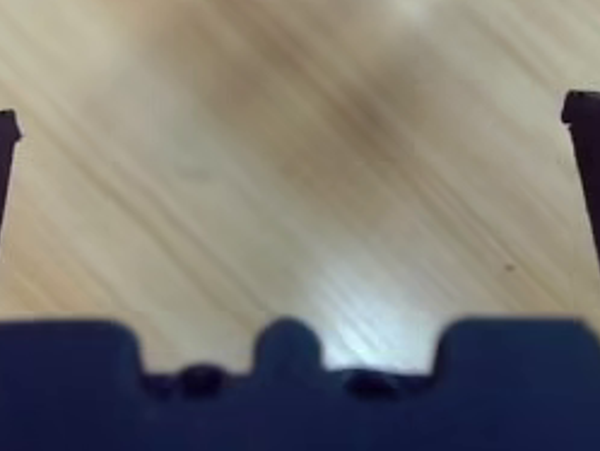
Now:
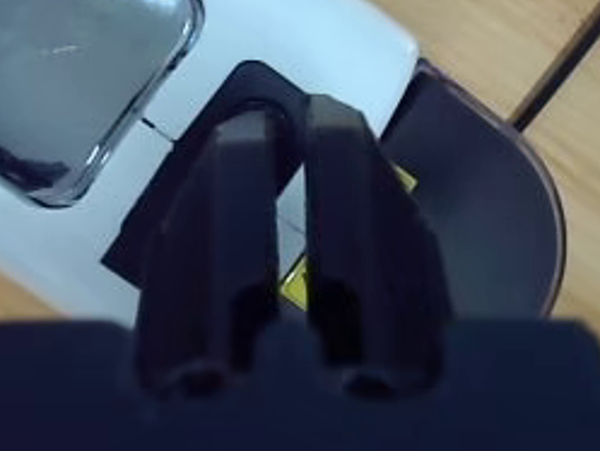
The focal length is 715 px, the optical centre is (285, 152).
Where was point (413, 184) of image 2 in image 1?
out of view
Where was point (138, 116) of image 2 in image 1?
out of view
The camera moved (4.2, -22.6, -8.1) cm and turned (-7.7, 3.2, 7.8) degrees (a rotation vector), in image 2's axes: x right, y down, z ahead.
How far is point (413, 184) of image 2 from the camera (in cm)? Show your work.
Match in image 1: out of view, so can't triangulate
Depth ≈ 18.6 cm
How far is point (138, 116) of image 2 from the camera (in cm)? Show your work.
Match in image 1: out of view, so can't triangulate
Depth ≈ 13.0 cm
